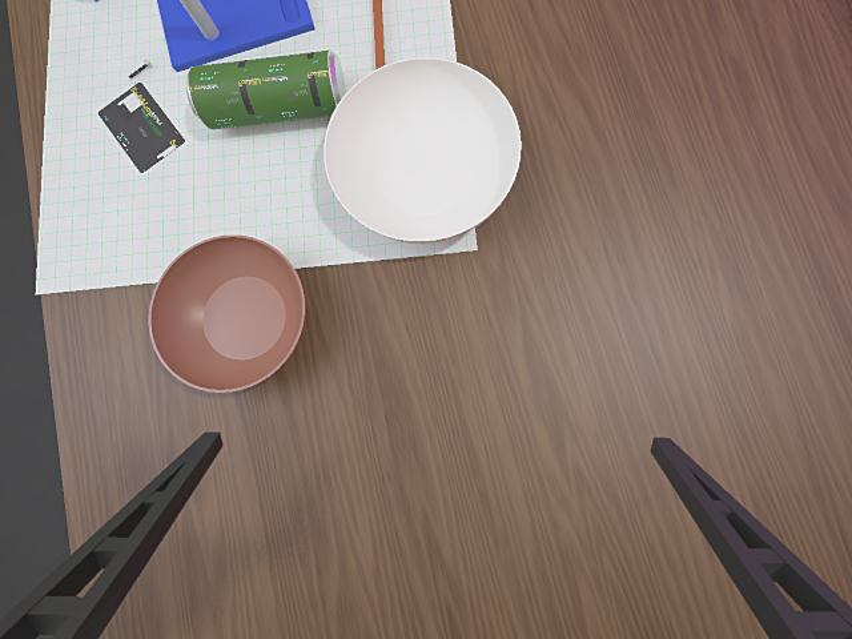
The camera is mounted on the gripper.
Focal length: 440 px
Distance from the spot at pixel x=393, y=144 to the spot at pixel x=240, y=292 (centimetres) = 19.9
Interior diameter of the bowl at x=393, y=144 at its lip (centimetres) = 16.4
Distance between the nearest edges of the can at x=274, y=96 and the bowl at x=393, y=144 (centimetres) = 1.0
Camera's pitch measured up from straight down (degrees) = 9
